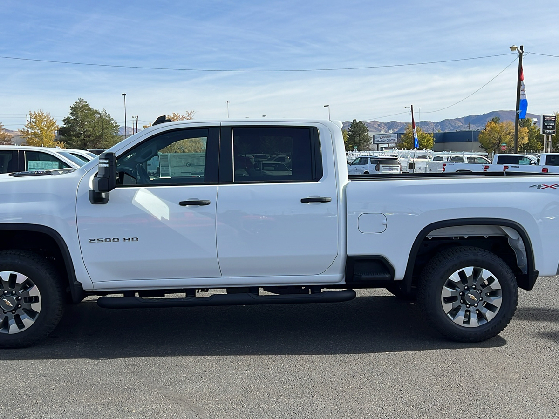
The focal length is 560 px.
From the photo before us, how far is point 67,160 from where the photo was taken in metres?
10.8

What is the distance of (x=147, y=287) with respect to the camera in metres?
4.76

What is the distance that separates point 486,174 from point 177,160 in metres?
3.05

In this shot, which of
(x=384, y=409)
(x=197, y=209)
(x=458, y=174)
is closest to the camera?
(x=384, y=409)

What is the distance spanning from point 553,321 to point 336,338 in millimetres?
2286

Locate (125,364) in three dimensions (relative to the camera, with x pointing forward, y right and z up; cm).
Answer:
(444, -123, -124)

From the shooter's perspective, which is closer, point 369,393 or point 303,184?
point 369,393

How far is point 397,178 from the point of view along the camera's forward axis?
16.8 ft

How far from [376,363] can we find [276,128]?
2.15m

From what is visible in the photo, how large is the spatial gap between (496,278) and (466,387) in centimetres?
120

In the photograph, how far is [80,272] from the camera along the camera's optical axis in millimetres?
4641

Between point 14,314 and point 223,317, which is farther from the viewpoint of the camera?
point 223,317

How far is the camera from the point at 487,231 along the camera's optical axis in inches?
201

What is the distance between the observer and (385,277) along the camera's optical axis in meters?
4.89

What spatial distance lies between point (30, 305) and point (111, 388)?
3.99ft

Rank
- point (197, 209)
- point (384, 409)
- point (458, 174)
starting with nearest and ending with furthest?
point (384, 409)
point (197, 209)
point (458, 174)

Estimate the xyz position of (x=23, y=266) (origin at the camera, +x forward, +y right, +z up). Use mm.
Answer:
(4584, -2132, -475)

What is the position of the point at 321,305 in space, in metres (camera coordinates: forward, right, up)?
(6.40, 0.48, -1.09)

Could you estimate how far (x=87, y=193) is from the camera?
4605 mm

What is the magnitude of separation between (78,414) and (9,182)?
82.1 inches

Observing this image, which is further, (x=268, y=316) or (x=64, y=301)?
(x=268, y=316)

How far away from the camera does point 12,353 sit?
4.65 metres

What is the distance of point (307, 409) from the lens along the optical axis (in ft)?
12.1
